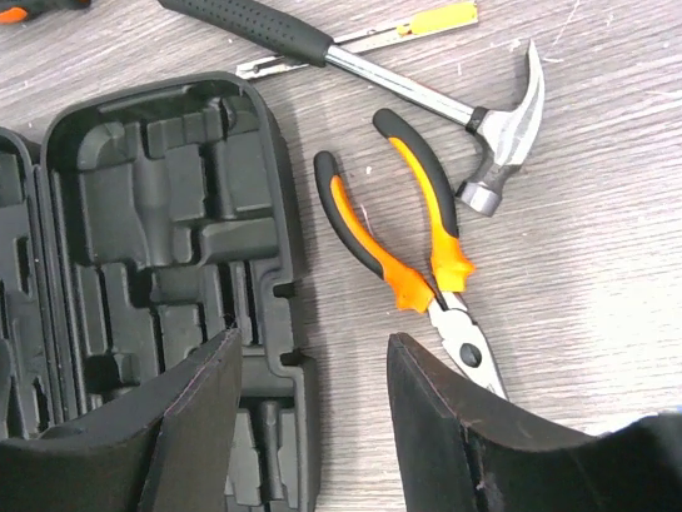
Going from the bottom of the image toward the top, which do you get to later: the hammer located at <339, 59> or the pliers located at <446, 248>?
The hammer
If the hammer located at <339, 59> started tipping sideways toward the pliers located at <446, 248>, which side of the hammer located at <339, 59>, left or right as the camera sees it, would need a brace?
Right
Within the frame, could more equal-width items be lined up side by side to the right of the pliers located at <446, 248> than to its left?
No
